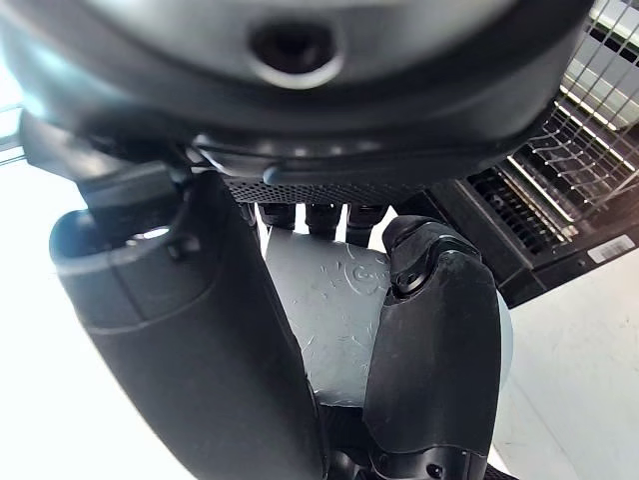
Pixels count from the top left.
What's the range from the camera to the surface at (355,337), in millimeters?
104 millimeters
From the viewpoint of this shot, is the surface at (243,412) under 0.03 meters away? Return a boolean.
false
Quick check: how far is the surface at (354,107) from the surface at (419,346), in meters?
0.068 meters
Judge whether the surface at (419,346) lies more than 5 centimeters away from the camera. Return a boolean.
true
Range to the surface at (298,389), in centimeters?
6.9 centimeters
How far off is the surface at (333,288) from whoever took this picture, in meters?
0.112 meters
